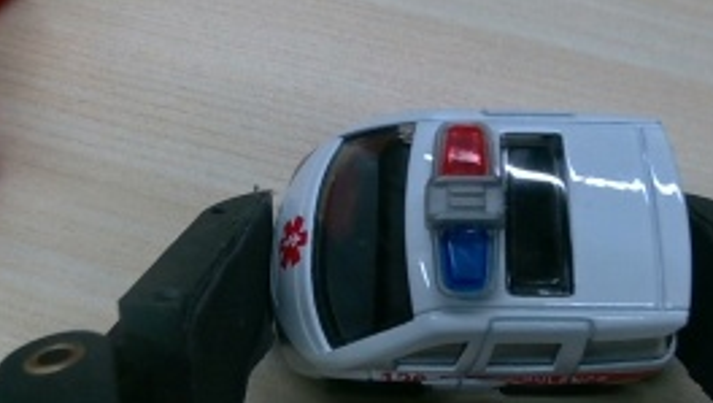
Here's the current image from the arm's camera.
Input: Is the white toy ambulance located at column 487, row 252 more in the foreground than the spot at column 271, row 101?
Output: Yes.
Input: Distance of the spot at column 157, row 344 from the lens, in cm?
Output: Around 6.3 cm.
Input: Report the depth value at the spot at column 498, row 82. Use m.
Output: Around 0.124 m.
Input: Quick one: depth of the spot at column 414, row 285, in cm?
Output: Around 6.7 cm.
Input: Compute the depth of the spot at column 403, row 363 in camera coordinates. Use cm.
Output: Around 7.3 cm.
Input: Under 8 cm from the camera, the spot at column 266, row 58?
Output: No.
